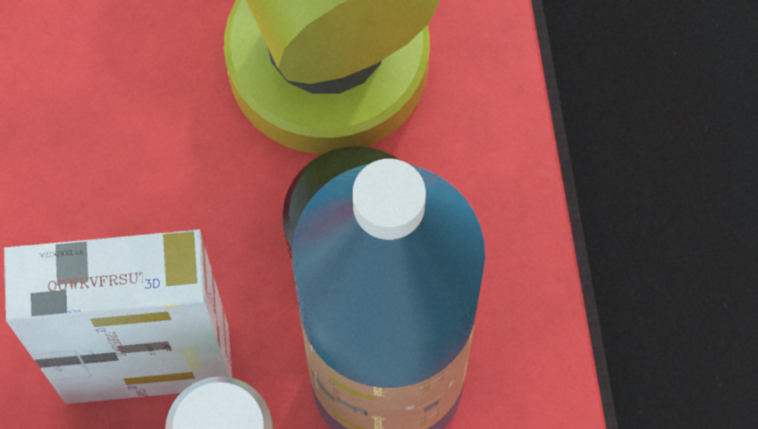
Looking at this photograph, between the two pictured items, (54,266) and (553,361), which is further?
(553,361)

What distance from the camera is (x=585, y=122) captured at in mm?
1704

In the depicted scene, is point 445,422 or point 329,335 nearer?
point 329,335

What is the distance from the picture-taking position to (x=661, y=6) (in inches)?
51.38

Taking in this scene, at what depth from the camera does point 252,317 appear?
41.06 inches

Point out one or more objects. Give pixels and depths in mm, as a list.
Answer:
- bottle (388, 296): 775 mm

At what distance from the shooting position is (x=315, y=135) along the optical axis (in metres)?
1.047

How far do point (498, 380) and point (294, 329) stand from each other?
12.2 cm

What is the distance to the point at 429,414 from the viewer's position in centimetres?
94.9

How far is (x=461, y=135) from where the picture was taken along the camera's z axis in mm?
1081

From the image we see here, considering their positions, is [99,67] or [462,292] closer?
[462,292]

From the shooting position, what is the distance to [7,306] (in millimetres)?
865

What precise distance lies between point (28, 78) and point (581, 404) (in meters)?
0.389

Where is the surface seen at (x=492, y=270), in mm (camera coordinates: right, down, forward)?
(67, 33, 1052)

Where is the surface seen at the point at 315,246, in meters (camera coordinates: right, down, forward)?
(-0.028, 0.014, 0.790)

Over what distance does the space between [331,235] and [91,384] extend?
0.268m

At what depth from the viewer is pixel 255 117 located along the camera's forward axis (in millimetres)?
1063

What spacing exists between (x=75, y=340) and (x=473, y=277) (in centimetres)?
22.5
